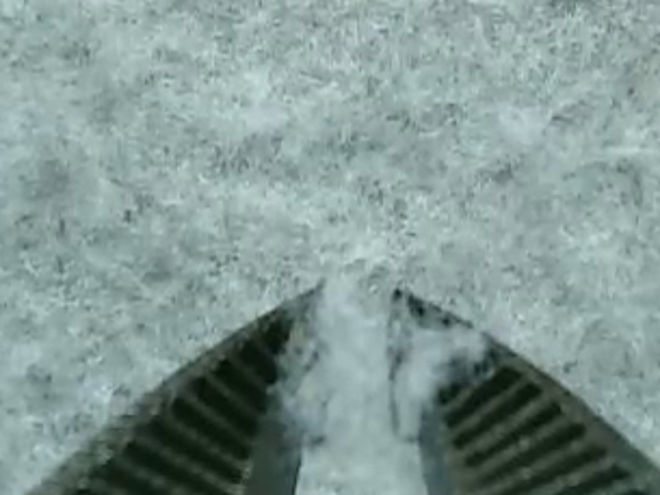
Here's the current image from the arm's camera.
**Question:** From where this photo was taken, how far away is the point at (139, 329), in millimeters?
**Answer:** 165 mm.

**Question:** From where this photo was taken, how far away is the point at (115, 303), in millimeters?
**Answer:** 166 mm.

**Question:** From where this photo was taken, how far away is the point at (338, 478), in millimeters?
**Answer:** 160 mm.

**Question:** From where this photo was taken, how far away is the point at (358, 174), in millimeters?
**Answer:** 174 mm.

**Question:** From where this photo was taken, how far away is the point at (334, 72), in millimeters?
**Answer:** 179 mm.

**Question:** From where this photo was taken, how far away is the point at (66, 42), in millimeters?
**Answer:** 179 mm.

